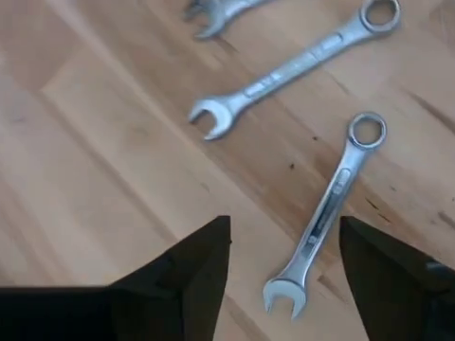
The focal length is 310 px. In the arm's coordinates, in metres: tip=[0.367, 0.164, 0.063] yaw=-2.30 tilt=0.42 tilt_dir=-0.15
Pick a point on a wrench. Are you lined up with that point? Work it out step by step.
Wrench: at (327, 223)
Where the gripper would land: (302, 204)
Gap right in the image ~ 0.014 m
Gap up in the image ~ -0.009 m
Image right, in the arm's axes = (cos(yaw), sin(yaw)) = (cos(-2.30), sin(-2.30)) = (-0.666, -0.746)
Image up, in the arm's axes = (-sin(yaw), cos(yaw)) = (0.746, -0.666)
Move = gap right * image right + gap up * image up = 0.014 * (-0.666, -0.746) + (-0.009) * (0.746, -0.666) = (-0.016, -0.004) m
Target = tip + move = (0.367, 0.164) + (-0.016, -0.004) = (0.351, 0.160) m
Length of the move = sqrt((-0.016)**2 + (-0.004)**2) = 0.016 m
Lined up (within 0.02 m)? 0.016 < 0.02, so yes
